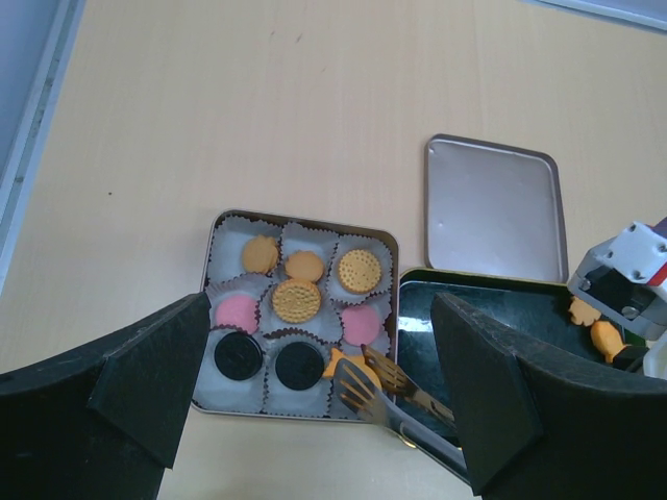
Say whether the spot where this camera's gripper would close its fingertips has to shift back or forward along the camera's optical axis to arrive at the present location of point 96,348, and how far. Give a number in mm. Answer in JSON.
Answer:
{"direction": "back", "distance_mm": 56}

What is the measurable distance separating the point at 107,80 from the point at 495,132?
469 millimetres

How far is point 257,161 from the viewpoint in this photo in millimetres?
454

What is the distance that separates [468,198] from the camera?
1.624ft

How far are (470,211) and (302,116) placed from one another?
231 millimetres

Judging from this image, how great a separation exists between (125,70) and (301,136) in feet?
0.683

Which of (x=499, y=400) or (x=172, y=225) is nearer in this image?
(x=499, y=400)

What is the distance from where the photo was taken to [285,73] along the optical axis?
1.613 feet

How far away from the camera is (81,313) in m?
0.377

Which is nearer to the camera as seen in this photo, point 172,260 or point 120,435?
point 120,435

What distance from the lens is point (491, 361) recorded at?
3.77 inches

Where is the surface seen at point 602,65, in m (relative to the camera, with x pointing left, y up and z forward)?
(-0.403, 0.289, 0.610)

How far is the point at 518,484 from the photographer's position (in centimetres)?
8.4

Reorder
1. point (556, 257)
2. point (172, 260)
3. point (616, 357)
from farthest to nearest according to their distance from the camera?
point (556, 257), point (616, 357), point (172, 260)

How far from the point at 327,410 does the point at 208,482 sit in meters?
0.123

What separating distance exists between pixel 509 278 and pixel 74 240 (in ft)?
1.493

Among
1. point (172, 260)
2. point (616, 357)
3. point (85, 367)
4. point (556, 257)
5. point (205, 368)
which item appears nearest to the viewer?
point (85, 367)

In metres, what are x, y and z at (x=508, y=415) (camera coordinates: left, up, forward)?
(-0.037, -0.034, 0.087)

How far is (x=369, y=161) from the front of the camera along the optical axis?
482mm

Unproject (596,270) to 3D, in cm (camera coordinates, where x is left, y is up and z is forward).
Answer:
(-11.2, -0.6, 17.3)

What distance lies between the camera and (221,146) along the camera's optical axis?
1.476ft

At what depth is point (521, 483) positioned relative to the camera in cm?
8.2

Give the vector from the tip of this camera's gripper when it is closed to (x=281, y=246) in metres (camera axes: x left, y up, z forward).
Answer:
(0.049, 0.026, 0.260)

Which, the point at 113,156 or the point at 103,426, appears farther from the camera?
the point at 113,156

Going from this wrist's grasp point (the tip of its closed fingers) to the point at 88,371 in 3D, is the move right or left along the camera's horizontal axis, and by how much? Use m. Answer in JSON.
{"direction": "left", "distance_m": 0.043}

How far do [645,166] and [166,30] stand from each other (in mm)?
658

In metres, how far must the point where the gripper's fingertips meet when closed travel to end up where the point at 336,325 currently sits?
0.262
